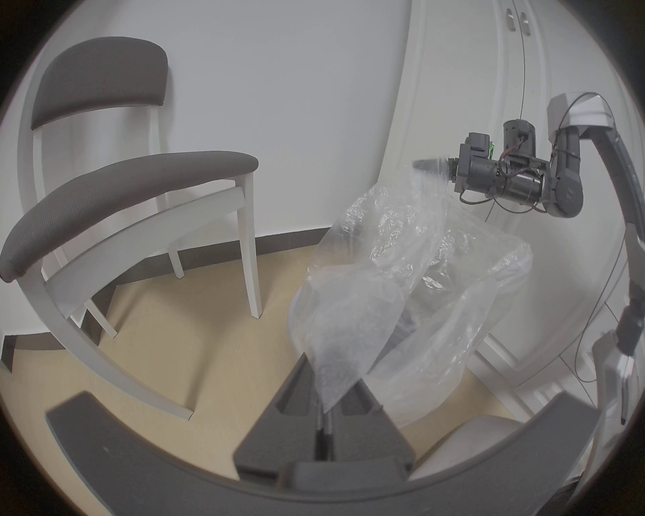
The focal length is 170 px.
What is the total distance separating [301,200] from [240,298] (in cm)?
47.0

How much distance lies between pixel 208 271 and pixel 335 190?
0.660m

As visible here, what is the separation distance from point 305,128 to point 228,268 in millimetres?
627

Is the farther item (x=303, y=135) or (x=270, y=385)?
(x=303, y=135)

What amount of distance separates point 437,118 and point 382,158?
0.498 m

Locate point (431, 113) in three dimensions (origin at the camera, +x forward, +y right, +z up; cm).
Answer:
(36.0, 31.6, 42.1)

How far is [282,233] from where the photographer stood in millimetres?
776

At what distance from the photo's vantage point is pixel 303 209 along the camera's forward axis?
30.22 inches

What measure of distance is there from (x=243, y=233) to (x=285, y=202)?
1.304 ft

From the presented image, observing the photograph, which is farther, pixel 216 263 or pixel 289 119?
pixel 216 263

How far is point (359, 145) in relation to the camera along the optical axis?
72.3 cm

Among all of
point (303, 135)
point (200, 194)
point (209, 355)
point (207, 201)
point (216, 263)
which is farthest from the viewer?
point (216, 263)

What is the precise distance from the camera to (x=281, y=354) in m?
0.426

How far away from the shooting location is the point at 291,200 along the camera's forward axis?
71.2cm

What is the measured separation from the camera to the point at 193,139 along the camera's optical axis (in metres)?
0.398

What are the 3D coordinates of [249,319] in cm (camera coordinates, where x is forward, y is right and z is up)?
(49.7, -22.5, -18.6)

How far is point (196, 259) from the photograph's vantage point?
1.995ft

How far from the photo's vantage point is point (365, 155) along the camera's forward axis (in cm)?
76.9

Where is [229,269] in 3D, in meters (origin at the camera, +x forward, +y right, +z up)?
(0.656, -0.374, -0.046)

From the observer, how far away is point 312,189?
73.6 centimetres

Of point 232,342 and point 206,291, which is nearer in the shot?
point 232,342

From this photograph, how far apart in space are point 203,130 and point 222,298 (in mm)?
551

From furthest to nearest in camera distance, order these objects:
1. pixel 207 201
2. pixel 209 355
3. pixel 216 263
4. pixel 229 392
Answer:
1. pixel 216 263
2. pixel 209 355
3. pixel 229 392
4. pixel 207 201
